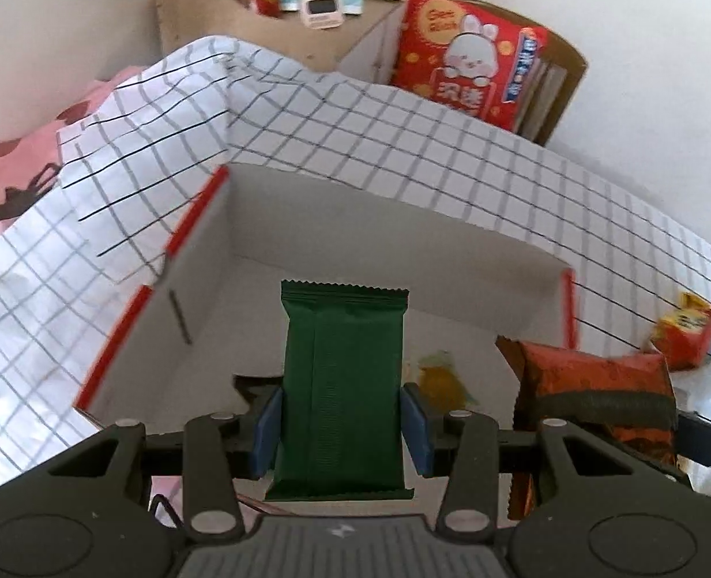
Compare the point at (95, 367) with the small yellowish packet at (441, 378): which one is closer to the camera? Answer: the point at (95, 367)
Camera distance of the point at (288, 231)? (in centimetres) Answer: roughly 34.7 centimetres
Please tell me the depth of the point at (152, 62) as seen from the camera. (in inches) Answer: roughly 25.1 inches
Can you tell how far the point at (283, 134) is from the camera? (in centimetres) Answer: roughly 50.3 centimetres
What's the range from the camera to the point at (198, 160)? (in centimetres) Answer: roughly 45.3 centimetres
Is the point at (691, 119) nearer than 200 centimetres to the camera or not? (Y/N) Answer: Y
